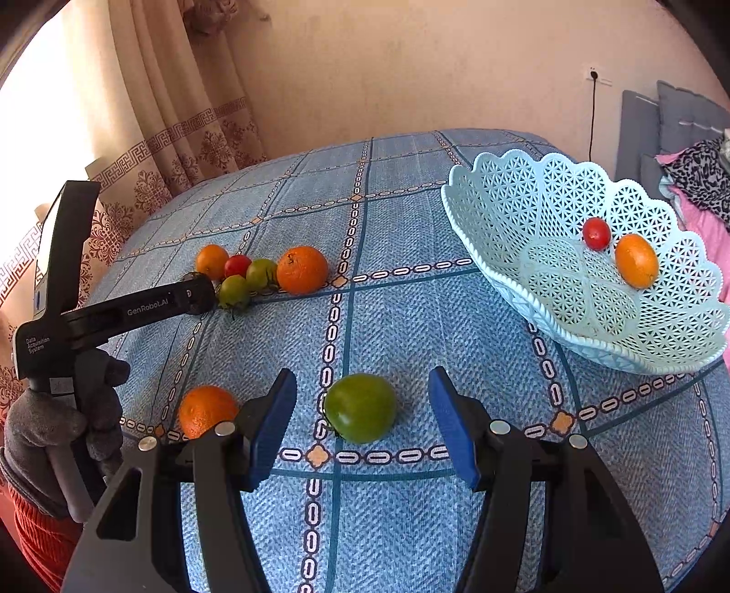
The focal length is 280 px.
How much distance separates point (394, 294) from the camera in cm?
19.4

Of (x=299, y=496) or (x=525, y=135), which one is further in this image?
(x=525, y=135)

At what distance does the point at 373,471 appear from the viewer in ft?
0.396

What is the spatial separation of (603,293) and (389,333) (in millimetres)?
155

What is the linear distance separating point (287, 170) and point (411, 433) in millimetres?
440

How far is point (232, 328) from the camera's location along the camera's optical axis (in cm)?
20.6

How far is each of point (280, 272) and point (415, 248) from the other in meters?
0.106

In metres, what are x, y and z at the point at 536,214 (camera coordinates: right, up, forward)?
(0.147, 0.074, 0.196)

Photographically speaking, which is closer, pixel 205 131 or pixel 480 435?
pixel 480 435

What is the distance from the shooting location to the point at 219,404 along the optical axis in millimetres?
134

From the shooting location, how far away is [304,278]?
7.77 inches

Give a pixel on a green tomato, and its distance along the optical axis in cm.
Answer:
[361,407], 11.8 cm

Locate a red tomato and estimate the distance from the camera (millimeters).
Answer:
(597, 234), 158 millimeters

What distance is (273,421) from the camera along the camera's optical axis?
0.087 metres

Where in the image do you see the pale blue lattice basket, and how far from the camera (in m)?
(502, 196), 0.194 m

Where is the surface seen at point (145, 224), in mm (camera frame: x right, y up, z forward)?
(-463, 165, 452)

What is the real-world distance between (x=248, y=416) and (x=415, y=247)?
0.180 meters

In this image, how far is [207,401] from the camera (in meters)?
0.132

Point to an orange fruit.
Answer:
(637, 260)

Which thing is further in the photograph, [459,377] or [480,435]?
[459,377]

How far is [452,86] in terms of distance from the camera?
0.822 meters
